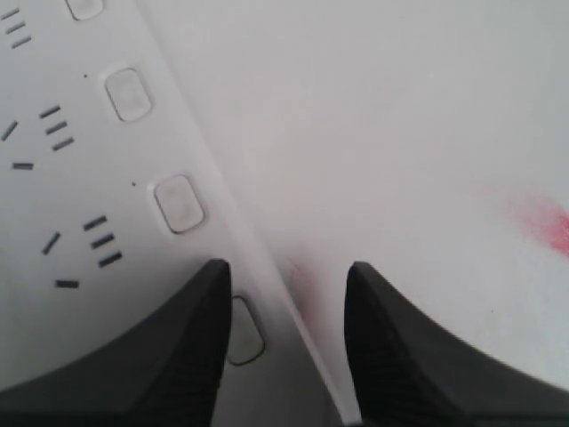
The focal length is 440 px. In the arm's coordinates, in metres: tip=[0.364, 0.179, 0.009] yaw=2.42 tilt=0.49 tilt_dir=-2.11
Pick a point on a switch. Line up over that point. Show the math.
Switch: at (245, 330)
Going straight down, the gripper lands at: (290, 314)
Offset right in the picture ≈ -0.012 m
Offset up in the picture ≈ -0.005 m
Picture right, in the arm's axes = (cos(yaw), sin(yaw)) = (cos(2.42), sin(2.42)) = (-0.751, 0.661)
Picture up, in the arm's axes = (-sin(yaw), cos(yaw)) = (-0.661, -0.751)
Move = offset right * picture right + offset up * picture up = -0.012 * (-0.751, 0.661) + (-0.005) * (-0.661, -0.751) = (0.012, -0.004) m
New position = tip + move = (0.364, 0.179) + (0.012, -0.004) = (0.376, 0.175) m
Distance to move = sqrt(0.012^2 + (-0.004)^2) = 0.013 m
Lined up already (within 0.02 m)? 0.013 < 0.02, so yes
